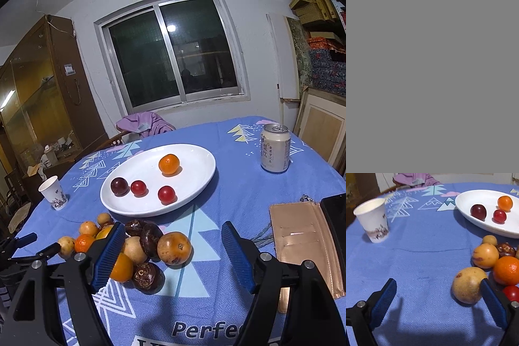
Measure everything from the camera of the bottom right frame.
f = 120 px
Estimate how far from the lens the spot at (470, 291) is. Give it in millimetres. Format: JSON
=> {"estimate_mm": 120}
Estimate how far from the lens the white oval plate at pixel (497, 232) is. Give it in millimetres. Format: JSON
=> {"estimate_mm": 194}
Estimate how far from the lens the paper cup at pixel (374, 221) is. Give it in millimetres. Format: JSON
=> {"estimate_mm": 207}
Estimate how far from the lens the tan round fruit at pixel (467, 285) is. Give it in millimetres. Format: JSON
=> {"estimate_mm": 122}
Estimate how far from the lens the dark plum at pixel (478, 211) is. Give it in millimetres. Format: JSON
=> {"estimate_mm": 223}
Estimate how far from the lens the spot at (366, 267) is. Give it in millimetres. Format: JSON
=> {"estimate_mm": 198}
